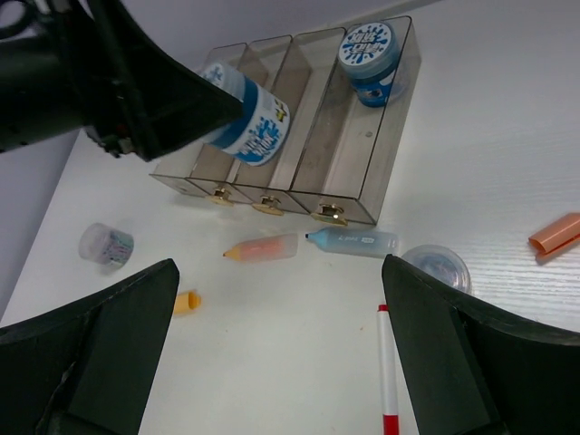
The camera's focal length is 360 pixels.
Q1. What is the distance between the camera and the blue-patterned jar @ 254,122 (mm)?
A1. 273 millimeters from the camera.

Q2. What is the distance between the camera and pixel 474,268 (mm)?
A2. 314 millimeters from the camera.

Q3. What is the distance between the camera and pixel 23,178 (mm)?
A3. 734 millimeters from the camera.

Q4. What is the distance between the camera and pixel 355,102 (mm)?
A4. 449 millimeters from the camera.

Q5. What is the distance between the camera and pixel 541,63 (mm)?
A5. 353 millimeters from the camera.

Q6. What is the distance between the camera and pixel 401,409 (mm)?
A6. 301 millimeters from the camera.

Q7. Between pixel 521,335 and pixel 101,89, what's closest to the camera?
A7. Pixel 521,335, by the look of it.

